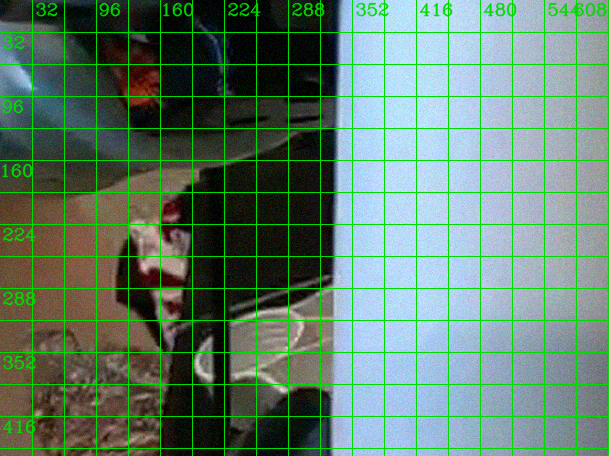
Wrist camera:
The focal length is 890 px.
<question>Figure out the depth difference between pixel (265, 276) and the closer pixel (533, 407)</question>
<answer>0.517 metres</answer>
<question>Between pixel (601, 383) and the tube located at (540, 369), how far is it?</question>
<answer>0.005 metres</answer>
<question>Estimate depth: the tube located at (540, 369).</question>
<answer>0.073 metres</answer>
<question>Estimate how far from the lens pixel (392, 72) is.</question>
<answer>0.087 metres</answer>
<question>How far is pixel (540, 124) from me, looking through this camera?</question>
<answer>0.077 metres</answer>
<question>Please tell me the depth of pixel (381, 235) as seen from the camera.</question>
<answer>0.084 metres</answer>
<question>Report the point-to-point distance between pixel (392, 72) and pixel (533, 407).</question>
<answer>0.034 metres</answer>
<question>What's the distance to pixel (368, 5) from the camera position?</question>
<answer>0.091 metres</answer>
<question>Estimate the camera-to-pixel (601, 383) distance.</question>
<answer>0.072 metres</answer>
